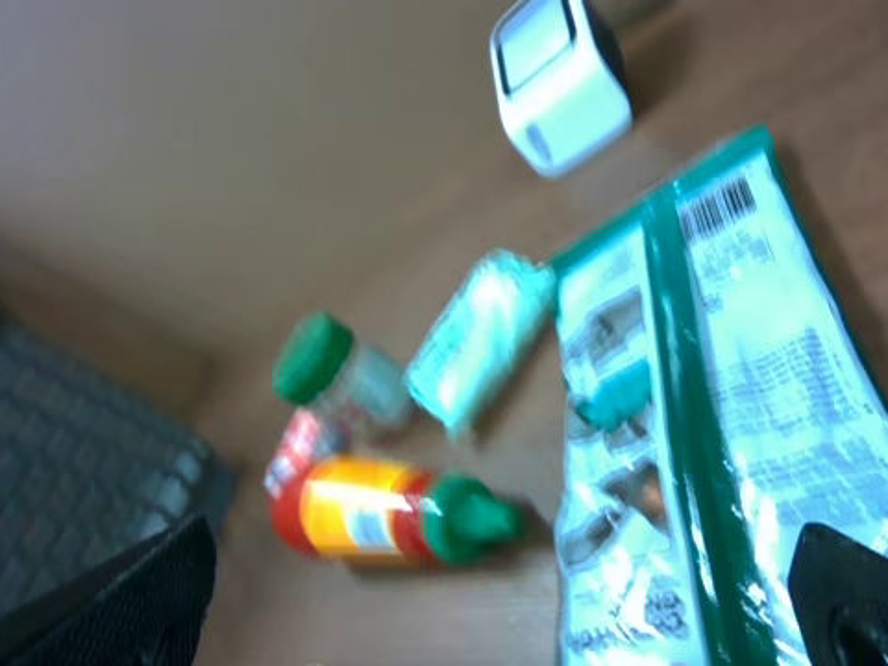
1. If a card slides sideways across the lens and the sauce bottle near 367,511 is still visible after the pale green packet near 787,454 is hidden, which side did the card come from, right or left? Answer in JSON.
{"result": "right"}
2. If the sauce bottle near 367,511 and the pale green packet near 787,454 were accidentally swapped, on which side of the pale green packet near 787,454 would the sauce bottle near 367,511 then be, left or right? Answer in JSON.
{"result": "right"}
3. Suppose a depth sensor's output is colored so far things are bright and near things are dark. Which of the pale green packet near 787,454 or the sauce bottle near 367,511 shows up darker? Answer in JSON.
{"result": "the pale green packet"}
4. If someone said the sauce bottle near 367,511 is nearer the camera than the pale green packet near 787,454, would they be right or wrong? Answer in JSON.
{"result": "wrong"}
